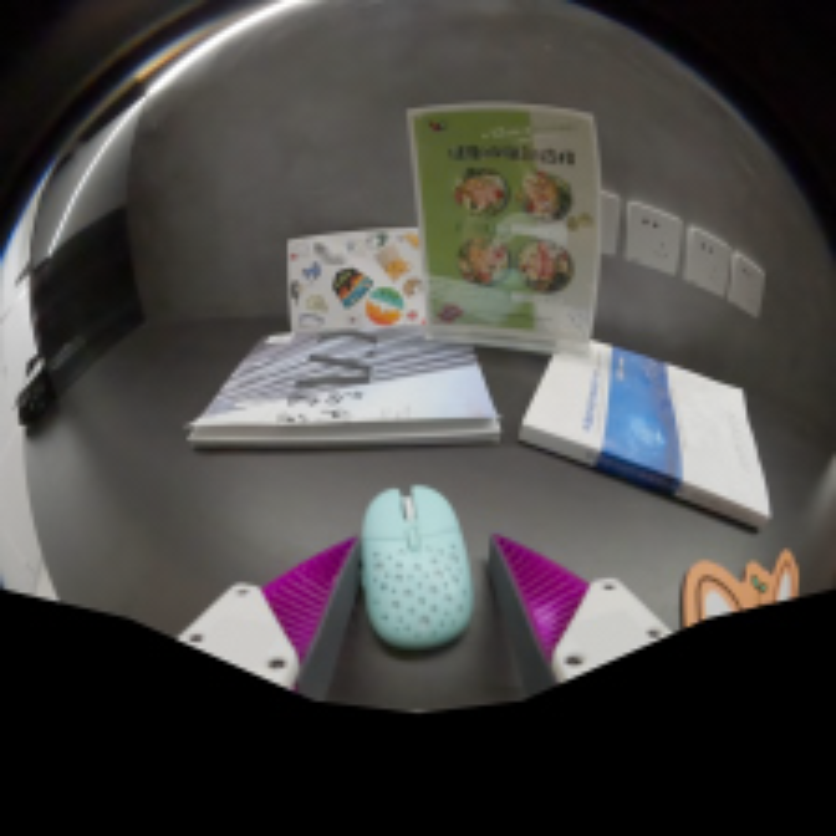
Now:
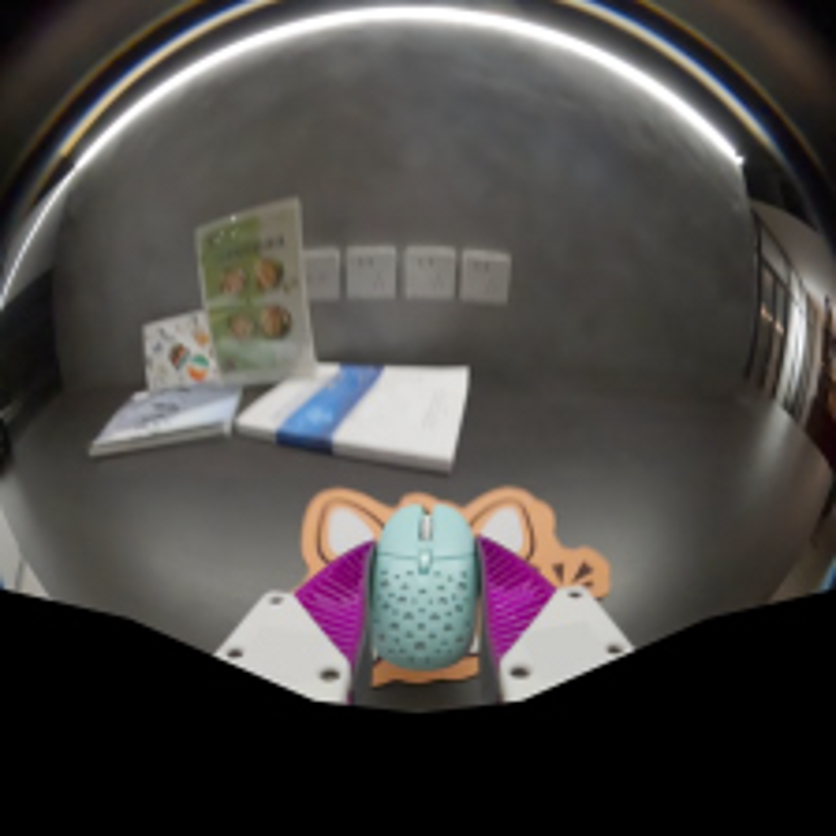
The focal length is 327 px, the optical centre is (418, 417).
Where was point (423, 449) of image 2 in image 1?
[753, 502]
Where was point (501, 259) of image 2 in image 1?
[758, 270]
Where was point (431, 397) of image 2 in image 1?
[728, 423]
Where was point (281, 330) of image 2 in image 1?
[554, 281]
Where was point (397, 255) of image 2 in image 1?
[683, 228]
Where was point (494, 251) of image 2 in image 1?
[753, 260]
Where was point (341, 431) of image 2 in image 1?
[684, 464]
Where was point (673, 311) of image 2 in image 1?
out of view
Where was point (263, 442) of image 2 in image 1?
[566, 459]
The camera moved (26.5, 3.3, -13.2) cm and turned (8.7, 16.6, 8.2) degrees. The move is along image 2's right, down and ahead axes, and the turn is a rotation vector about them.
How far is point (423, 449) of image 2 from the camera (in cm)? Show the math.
Match in image 1: (753, 502)
Lens distortion: too large to triangulate
Depth by eye ~ 36.6 cm
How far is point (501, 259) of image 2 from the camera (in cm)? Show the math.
Match in image 1: (758, 270)
Lens distortion: too large to triangulate
Depth by eye ~ 52.7 cm
